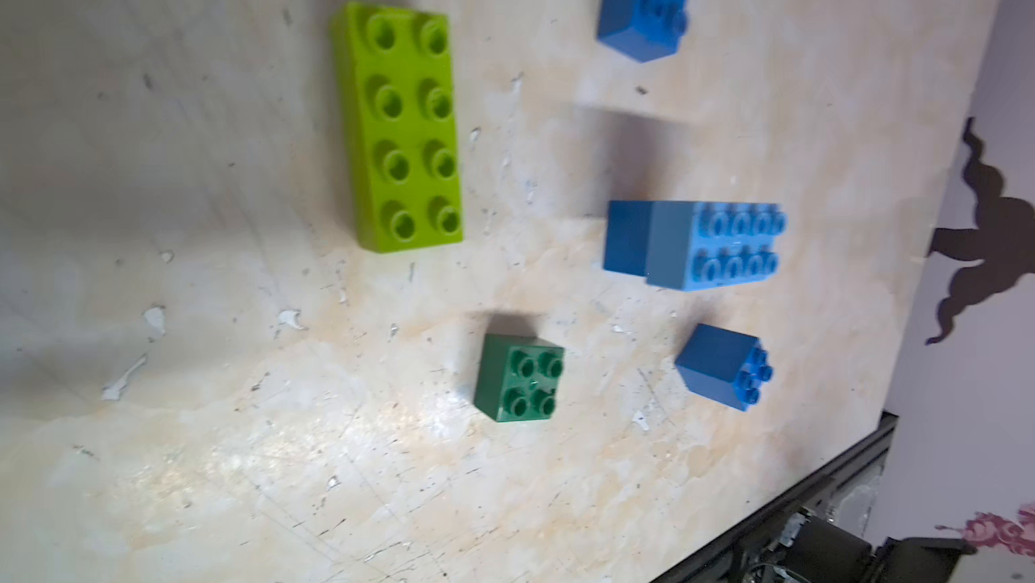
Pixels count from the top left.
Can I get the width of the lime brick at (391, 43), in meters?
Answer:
About 0.033 m.
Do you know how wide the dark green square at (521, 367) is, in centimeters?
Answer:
About 3.5 cm.
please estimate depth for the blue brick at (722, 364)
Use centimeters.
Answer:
About 26.5 cm.
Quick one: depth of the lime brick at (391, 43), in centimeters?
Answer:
About 12.7 cm.
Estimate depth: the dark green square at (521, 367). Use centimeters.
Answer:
About 18.7 cm.
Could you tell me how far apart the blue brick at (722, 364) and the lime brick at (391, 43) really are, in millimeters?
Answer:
About 232 mm.
